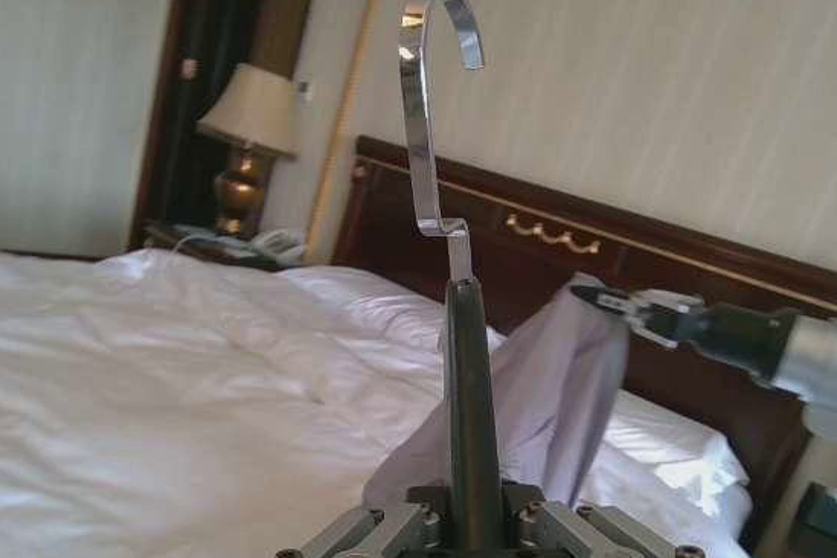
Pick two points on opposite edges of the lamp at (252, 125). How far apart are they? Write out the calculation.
True size ≈ 58.5 cm
Endpoints: (216, 196), (278, 77)
Apparent size = √((278 - 216)² + (196 - 77)²) = 134 px
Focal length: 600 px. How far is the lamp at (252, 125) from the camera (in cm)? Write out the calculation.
Depth = focal length · true size / apparent size = 600 · 58.5 / 134 = 261.9 cm
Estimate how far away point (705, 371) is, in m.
1.802
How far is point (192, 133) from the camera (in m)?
3.639
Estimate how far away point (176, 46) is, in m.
3.413
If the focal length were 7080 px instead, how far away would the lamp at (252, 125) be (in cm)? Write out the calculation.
Depth = focal length · true size / apparent size = 7080 · 58.5 / 134 = 3090.9 cm
